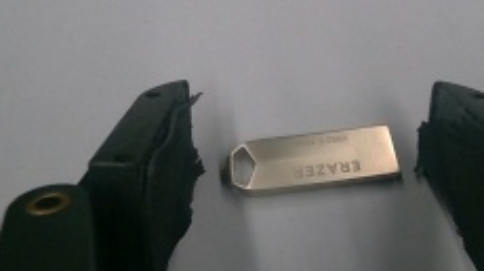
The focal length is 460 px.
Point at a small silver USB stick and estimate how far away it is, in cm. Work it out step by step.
Position in the image: (314, 158)
Edges: (227, 169), (395, 150)
Span in pixels = sqrt((395 - 227)**2 + (169 - 150)**2) = 169 px
Actual span ~ 3.9 cm
Distance = focal length * actual span / span in pixels = 460 * 3.9 / 169 = 10.6 cm
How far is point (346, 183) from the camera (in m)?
0.105
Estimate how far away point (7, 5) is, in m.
0.130
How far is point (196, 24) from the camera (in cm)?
12.7
